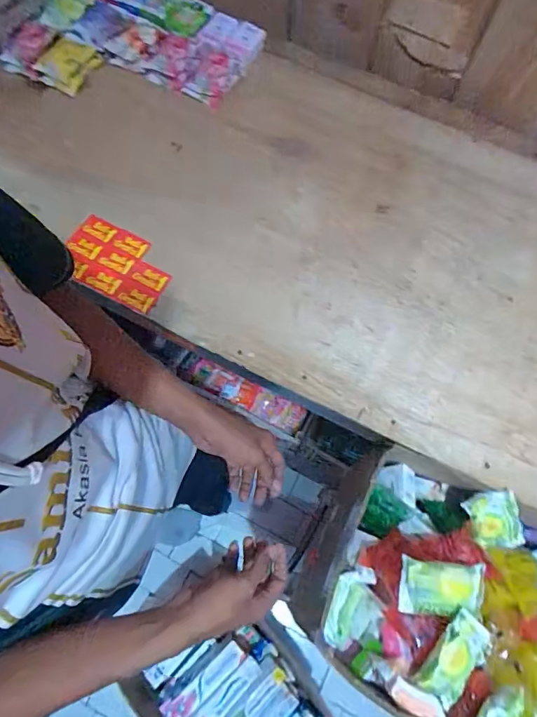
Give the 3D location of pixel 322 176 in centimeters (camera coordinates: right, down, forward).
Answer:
(9.3, -31.6, 79.0)

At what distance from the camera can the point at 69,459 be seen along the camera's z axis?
1.264 ft

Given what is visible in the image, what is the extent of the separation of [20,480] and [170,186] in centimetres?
61.1

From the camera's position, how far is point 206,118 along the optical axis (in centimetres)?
83.1

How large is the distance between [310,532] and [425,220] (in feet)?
2.817

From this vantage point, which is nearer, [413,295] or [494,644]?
[494,644]

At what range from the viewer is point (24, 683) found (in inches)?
15.51

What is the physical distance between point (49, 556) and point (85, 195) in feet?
2.051

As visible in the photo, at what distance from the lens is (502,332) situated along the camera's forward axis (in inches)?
27.89

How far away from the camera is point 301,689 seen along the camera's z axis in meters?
0.980

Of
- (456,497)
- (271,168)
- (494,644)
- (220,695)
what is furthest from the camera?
(220,695)

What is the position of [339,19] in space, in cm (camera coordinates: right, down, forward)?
(14.2, -67.5, 90.5)

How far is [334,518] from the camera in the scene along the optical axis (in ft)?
4.084

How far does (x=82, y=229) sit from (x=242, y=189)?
272 mm

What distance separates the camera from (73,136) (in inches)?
32.06

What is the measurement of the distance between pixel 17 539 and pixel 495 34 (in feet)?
3.364

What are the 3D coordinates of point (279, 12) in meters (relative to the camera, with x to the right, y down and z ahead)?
(0.023, -0.728, 0.956)

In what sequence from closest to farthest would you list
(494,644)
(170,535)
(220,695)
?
(494,644) < (220,695) < (170,535)

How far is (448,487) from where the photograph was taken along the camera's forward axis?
70.8 centimetres

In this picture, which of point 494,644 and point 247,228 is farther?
point 247,228

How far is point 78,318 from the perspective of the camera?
47.3 centimetres

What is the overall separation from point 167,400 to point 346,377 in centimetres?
28.0

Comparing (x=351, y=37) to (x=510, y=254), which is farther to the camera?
(x=351, y=37)
